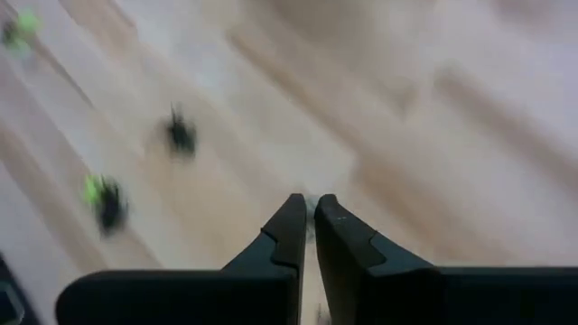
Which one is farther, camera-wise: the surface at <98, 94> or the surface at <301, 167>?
Of the surface at <98, 94> and the surface at <301, 167>, the more remote from the camera is the surface at <98, 94>.
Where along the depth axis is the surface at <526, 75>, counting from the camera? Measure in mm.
The surface at <526, 75> lies at roughly 184 mm from the camera.
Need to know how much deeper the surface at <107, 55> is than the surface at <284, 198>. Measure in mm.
Relative to the surface at <284, 198>, the surface at <107, 55> is further back by 60 mm.
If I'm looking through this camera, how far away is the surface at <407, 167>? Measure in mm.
In camera coordinates, the surface at <407, 167> has a depth of 199 mm.
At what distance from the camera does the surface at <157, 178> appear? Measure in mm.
The distance between the lens and the surface at <157, 178> is 255 mm.
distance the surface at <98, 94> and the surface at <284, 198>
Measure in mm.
The vector from the surface at <98, 94> to the surface at <284, 198> has a length of 211 mm.
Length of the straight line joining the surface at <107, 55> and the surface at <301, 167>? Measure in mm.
The distance from the surface at <107, 55> to the surface at <301, 167> is 222 mm.
